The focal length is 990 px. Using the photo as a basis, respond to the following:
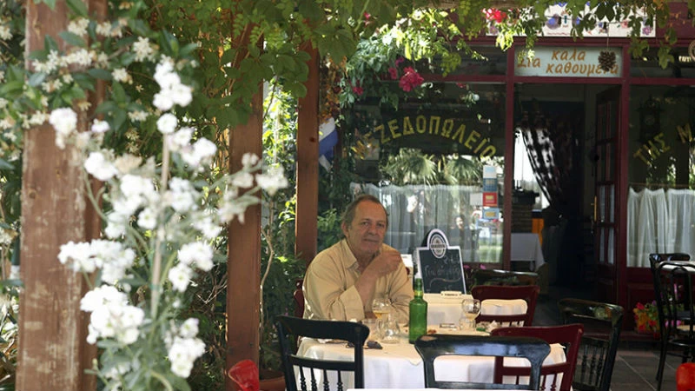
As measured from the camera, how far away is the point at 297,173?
6766mm

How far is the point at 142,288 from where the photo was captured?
3.81 m

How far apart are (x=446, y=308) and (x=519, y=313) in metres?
0.48

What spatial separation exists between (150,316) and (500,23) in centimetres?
602

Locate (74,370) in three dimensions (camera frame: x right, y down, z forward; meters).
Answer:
(-0.59, 0.38, 2.12)

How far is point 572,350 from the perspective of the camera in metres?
3.77

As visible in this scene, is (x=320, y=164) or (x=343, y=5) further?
(x=320, y=164)

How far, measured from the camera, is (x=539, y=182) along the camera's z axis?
1079 cm

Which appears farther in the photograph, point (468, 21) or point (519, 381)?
point (468, 21)

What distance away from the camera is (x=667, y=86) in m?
9.56

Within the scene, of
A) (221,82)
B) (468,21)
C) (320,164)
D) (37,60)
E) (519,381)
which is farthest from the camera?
(320,164)

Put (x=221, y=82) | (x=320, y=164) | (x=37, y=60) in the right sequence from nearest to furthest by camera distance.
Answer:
(x=37, y=60)
(x=221, y=82)
(x=320, y=164)

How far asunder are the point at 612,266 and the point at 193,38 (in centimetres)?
723

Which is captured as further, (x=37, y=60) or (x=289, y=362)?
(x=289, y=362)

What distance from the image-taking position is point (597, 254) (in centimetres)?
1005

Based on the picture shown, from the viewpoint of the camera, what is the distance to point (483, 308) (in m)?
5.78

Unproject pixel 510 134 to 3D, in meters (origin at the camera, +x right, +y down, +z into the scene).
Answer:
(1.59, -0.60, 9.62)

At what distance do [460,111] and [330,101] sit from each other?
2.57 meters

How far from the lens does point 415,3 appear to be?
4258 mm

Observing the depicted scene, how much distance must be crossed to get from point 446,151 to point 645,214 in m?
2.06

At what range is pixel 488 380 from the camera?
4.02 meters

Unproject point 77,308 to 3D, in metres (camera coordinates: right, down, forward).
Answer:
(-0.58, 0.24, 2.12)

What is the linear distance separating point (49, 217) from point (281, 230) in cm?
537
